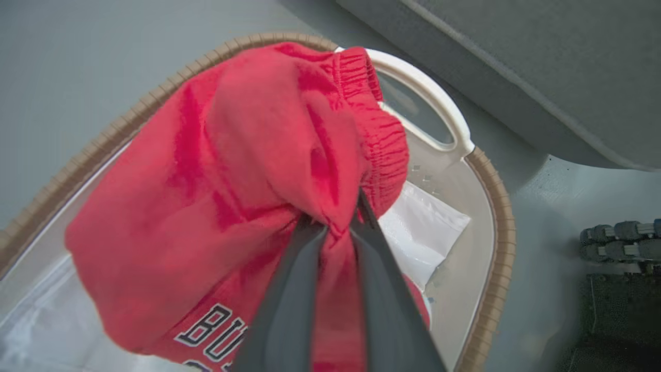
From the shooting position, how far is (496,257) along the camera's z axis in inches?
6.28

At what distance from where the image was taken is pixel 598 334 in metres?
0.271

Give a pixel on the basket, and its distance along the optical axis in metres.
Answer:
(496,206), 0.168 metres

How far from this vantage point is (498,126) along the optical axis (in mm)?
375

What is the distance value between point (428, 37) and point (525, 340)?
1.288ft

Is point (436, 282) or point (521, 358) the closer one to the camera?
point (436, 282)

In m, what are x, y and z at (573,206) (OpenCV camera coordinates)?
(0.373, 0.046, 0.371)

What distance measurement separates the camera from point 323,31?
357 millimetres

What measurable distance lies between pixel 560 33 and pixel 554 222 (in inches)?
11.14

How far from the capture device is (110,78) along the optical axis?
0.284 meters

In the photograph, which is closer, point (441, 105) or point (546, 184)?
point (441, 105)

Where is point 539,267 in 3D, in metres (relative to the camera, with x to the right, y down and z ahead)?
(0.287, 0.125, 0.334)

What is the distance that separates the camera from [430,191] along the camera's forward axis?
210 mm

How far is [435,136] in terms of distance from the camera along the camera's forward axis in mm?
190

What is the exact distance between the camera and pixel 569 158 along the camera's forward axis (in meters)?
0.300

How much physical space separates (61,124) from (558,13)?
493mm

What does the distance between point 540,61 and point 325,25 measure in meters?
0.271
